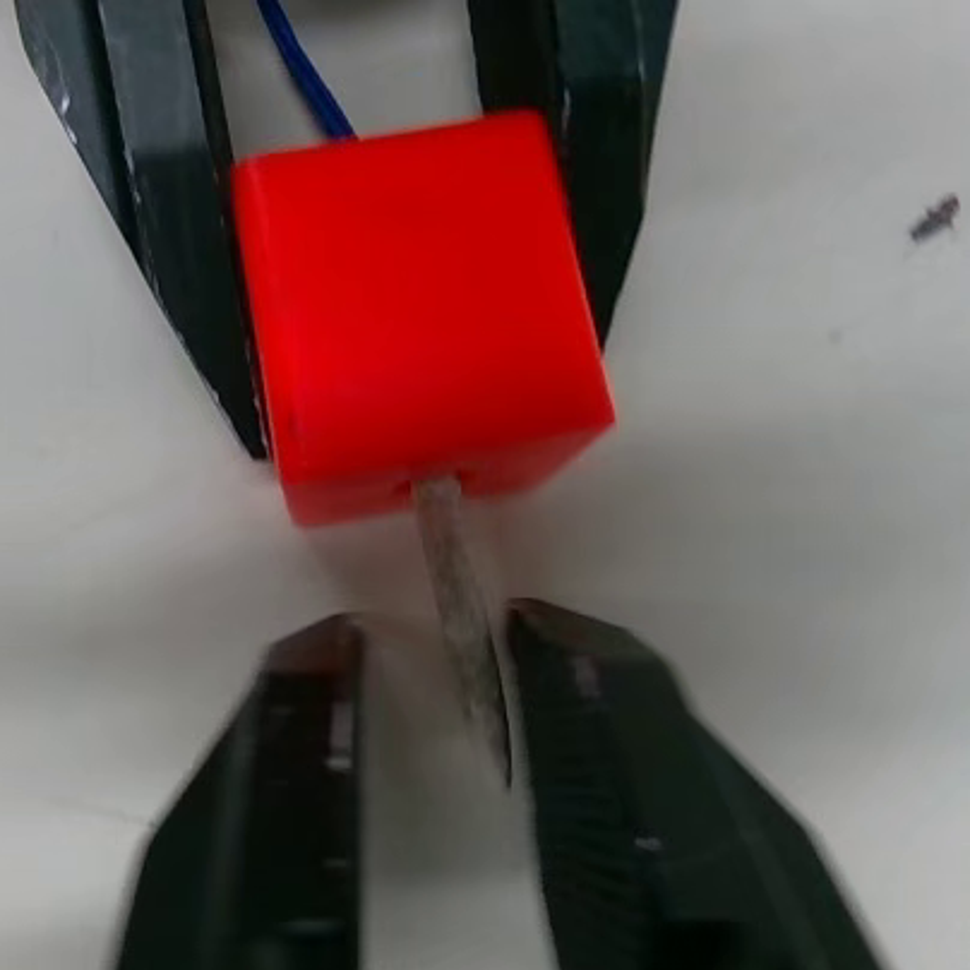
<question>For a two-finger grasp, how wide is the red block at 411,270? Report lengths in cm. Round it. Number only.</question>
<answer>3</answer>
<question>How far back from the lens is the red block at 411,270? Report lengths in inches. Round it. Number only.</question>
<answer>3</answer>
